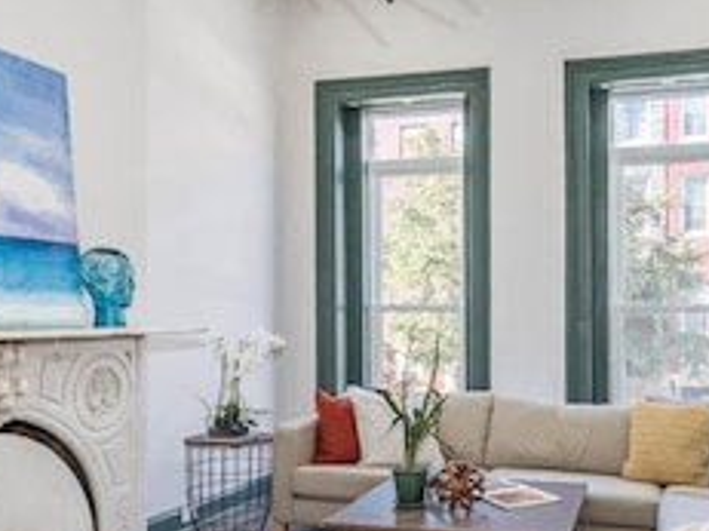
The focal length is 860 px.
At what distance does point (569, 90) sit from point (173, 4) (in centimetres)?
243

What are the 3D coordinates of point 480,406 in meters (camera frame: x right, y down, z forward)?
(0.74, 0.83, 4.90)

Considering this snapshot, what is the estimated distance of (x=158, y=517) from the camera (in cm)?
457

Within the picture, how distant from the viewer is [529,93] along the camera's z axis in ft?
18.3

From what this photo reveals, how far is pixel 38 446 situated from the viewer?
276 cm

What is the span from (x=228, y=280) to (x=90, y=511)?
2.51 m

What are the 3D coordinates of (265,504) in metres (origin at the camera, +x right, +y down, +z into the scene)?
(-0.55, 1.51, 5.32)

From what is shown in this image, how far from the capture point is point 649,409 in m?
4.45

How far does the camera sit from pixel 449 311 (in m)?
5.83

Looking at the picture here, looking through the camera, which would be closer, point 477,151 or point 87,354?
point 87,354

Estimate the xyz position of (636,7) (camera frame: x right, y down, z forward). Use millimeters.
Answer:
(1750, -1563, 5405)

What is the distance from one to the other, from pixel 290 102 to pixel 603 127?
211 centimetres

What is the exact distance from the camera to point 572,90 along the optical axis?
5.49m

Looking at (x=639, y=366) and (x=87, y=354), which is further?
(x=639, y=366)

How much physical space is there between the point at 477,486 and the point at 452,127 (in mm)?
3096

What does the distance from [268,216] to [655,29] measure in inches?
107

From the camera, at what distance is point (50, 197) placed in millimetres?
3023

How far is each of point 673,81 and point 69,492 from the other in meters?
4.32

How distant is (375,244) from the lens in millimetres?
6089

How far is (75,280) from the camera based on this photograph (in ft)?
10.2

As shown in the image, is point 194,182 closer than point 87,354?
No
